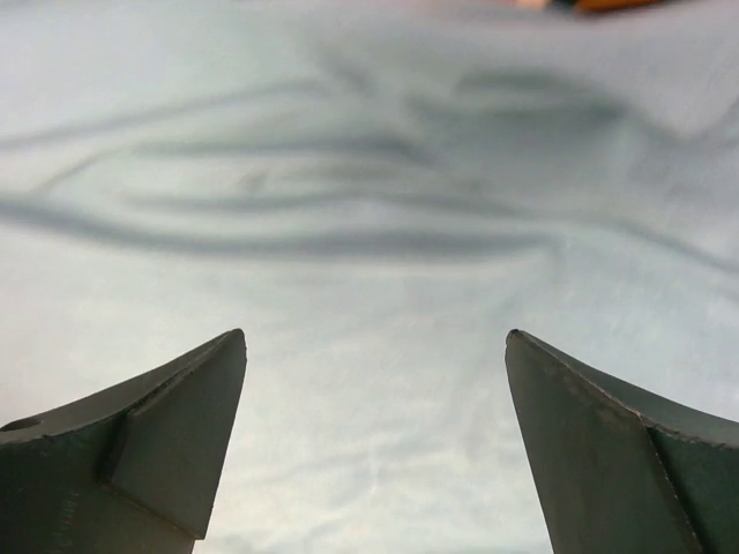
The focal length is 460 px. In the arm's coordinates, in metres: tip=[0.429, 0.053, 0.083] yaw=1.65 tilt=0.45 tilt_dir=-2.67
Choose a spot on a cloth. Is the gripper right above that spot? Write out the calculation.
Cloth: at (371, 185)
Where the gripper would land: (403, 253)
Gap right in the picture ≈ -0.015 m
Gap up in the picture ≈ 0.032 m
Picture right, in the arm's axes = (cos(yaw), sin(yaw)) = (cos(1.65), sin(1.65)) = (-0.079, 0.997)
Picture up, in the arm's axes = (-sin(yaw), cos(yaw)) = (-0.997, -0.079)
Move = gap right × picture right + gap up × picture up = -0.015 × (-0.079, 0.997) + 0.032 × (-0.997, -0.079) = (-0.031, -0.017) m
Target = tip + move = (0.429, 0.053) + (-0.031, -0.017) = (0.398, 0.036) m
Distance to move = √((-0.031)² + (-0.017)²) = 0.035 m
Lined up (within 0.02 m)? 0.035 ≥ 0.02, so no
